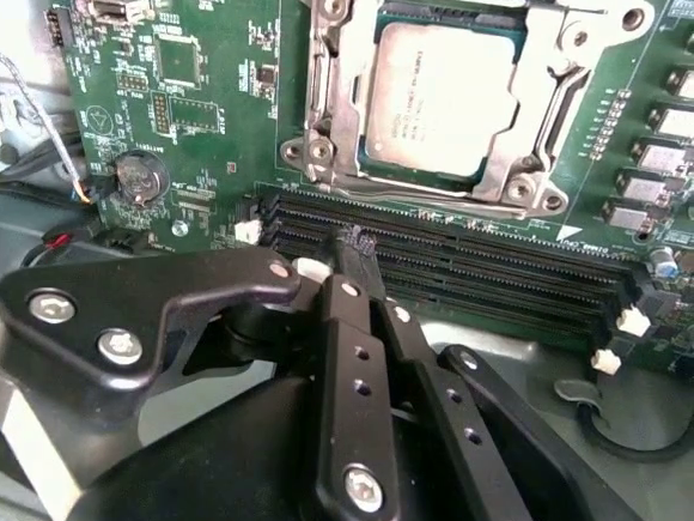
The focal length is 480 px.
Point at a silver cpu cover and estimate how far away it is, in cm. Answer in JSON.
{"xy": [551, 90], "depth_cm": 13.7}
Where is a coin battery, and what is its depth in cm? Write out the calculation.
Position in the image: (140, 179)
Edges: (132, 151), (149, 201)
Size in the image = sqrt((149 - 132)^2 + (201 - 151)^2) = 53 px
Real size: about 2.2 cm
Depth = focal length * real size / size in the image = 480 * 2.2 / 53 = 19.9 cm
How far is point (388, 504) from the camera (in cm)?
6.2
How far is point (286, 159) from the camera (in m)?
0.179
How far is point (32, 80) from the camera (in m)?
0.211
